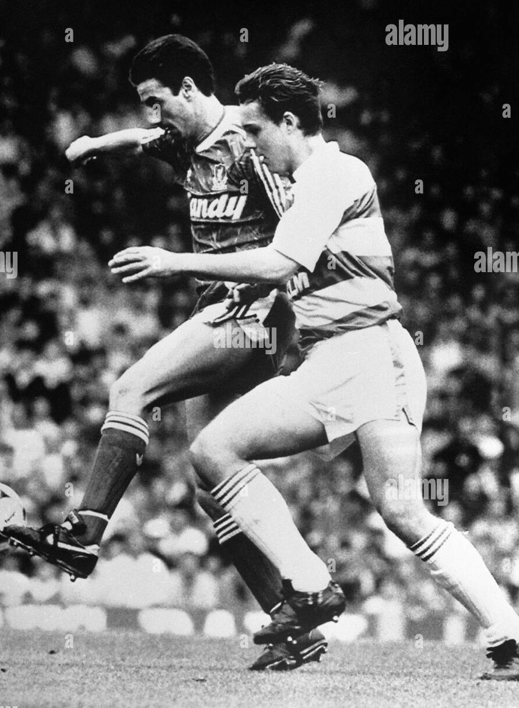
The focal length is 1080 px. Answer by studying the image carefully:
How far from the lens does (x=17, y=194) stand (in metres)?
4.07

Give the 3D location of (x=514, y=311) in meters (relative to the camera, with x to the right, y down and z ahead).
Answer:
(0.95, -0.16, 4.05)

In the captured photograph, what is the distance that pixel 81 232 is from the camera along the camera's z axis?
4.01 meters

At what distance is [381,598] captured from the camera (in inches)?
154

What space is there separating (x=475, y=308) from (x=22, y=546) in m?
1.87

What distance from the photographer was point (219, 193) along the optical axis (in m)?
3.87

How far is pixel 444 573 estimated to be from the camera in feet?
11.9

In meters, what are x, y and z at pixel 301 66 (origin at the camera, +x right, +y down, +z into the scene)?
(0.15, -1.05, 3.96)

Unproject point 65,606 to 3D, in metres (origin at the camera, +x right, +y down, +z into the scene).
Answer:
(-0.69, 0.90, 3.81)

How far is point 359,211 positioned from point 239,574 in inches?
52.8

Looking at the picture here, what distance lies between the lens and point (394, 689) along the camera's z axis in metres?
3.64

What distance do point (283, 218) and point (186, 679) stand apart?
5.29 ft

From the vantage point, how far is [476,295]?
160 inches

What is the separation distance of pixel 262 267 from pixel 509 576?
1435 mm

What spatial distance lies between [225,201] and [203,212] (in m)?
0.09

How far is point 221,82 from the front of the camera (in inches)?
154

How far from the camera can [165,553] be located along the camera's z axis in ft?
13.0

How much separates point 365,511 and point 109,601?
38.3 inches
